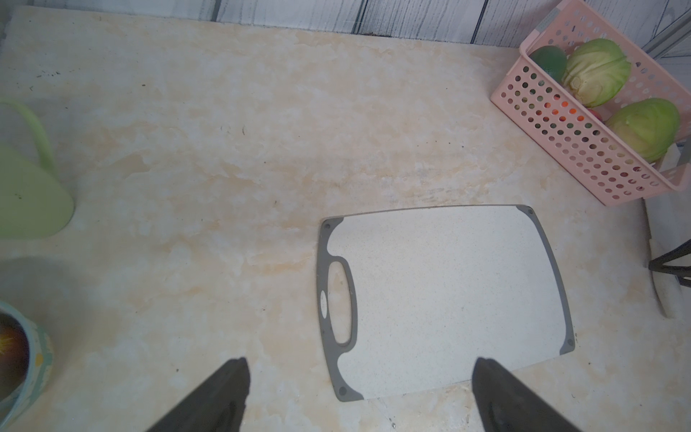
real distance the point at (470, 345) to the point at (476, 148) - 27.1 cm
the point at (77, 31) depth - 31.7 cm
Euclidean distance the point at (77, 31) to the point at (194, 305) - 37.7 cm
the point at (436, 77) distance to camera - 41.2 cm
estimated depth of the point at (194, 305) - 25.4 cm
the point at (334, 102) depth from viewpoint - 35.9 cm
